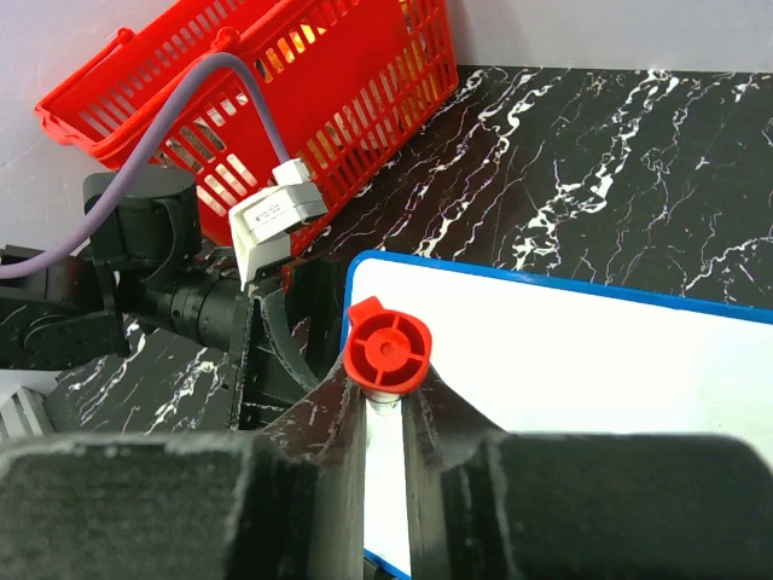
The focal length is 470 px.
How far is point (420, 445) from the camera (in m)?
0.074
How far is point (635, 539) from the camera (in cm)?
2.9
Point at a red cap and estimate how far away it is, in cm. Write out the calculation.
Location: (388, 351)
Edges: (346, 342), (431, 350)
Span in pixels = sqrt((431 - 346)^2 + (350 - 342)^2) = 85 px
Actual span ≈ 1.7 cm
Distance = focal length * actual span / span in pixels = 470 * 1.7 / 85 = 9.4 cm
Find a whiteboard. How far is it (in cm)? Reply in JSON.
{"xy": [546, 353], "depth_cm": 25.3}
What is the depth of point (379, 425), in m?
0.348
